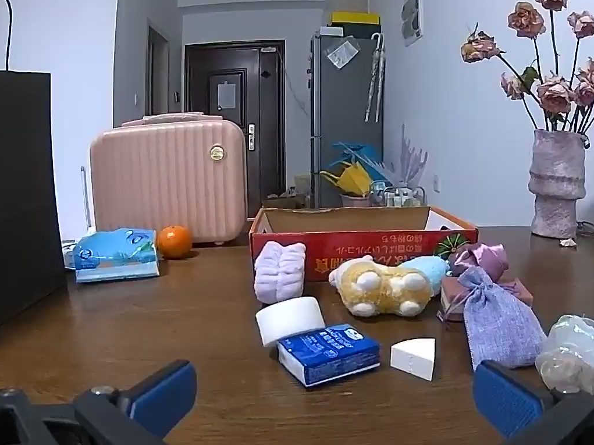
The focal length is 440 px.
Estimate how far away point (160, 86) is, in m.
3.86
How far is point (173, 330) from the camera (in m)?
0.45
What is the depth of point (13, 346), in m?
0.38
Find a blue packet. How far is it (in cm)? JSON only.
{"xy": [327, 353], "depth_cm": 35.3}
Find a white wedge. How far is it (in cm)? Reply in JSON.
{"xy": [414, 359], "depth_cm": 36.2}
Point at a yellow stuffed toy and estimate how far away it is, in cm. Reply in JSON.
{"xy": [385, 292], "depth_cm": 47.1}
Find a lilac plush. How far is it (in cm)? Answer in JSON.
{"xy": [279, 271], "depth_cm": 51.2}
